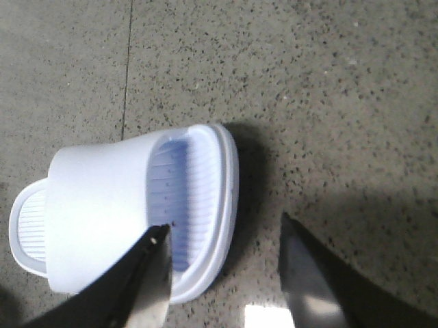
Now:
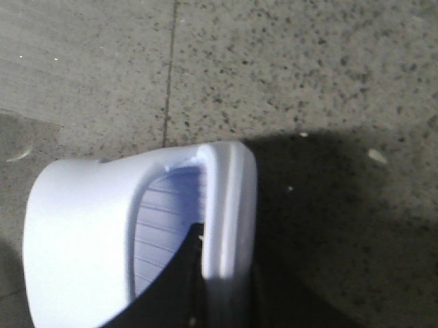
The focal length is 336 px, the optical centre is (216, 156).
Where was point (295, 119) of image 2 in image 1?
[209, 109]
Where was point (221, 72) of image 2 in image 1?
[162, 88]
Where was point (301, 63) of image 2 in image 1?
[211, 75]
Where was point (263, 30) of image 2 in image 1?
[188, 58]
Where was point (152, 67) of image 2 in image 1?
[112, 92]
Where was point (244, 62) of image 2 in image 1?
[177, 80]
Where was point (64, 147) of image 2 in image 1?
[34, 166]
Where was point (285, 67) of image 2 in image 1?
[202, 79]
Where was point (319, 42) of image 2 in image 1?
[220, 62]
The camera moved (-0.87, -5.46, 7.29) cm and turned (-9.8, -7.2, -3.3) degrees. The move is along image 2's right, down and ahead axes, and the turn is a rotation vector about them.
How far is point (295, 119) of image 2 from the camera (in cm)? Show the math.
In image 1: (209, 109)
Lens distortion: small
With the camera's turn undone = (209, 109) rotated by (9.8, 7.2, 3.3) degrees = (257, 49)
Shift in y = 49 - 119 = -70 px
Pixels from centre = 49 - 156 = -107 px
Depth = (focal length × move down - pixels from centre × move ahead) / shift = (336 × (-5.46) - (-107) × 7.29) / (-70) = (-1834.56 - (-780.03)) / (-70) = -1054.53 / (-70) = 15.1 cm
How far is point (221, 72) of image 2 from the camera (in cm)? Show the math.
In image 1: (162, 88)
Lens distortion: small
With the camera's turn undone = (162, 88) rotated by (9.8, 7.2, 3.3) degrees = (209, 25)
Shift in y = 25 - 72 = -47 px
Pixels from centre = 25 - 156 = -131 px
Depth = (focal length × move down - pixels from centre × move ahead) / shift = (336 × (-5.46) - (-131) × 7.29) / (-47) = (-1834.56 - (-954.99)) / (-47) = -879.57 / (-47) = 18.7 cm
